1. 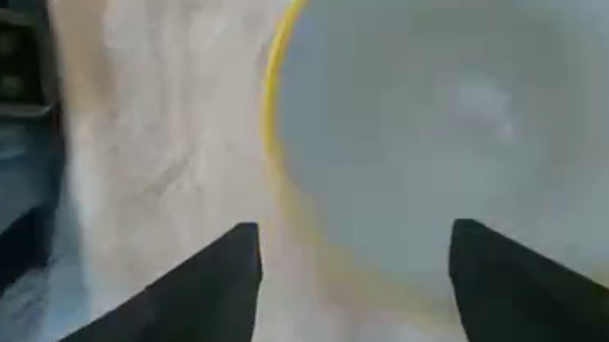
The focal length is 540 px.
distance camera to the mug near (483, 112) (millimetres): 209
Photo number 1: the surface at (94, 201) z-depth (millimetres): 263
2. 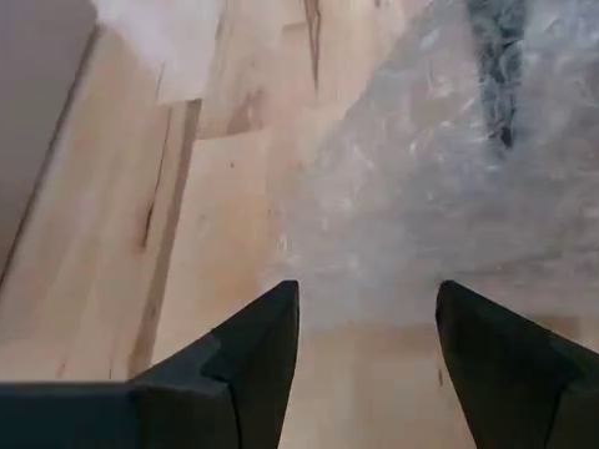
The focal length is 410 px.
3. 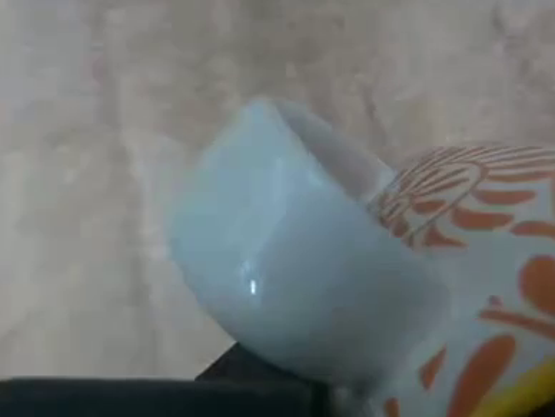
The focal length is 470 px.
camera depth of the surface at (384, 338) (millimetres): 63
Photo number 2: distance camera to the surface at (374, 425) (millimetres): 132
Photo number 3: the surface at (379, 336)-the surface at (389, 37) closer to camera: surface at (379, 336)
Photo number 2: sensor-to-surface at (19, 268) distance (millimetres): 213
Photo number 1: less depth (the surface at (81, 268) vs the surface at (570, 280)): surface at (570, 280)
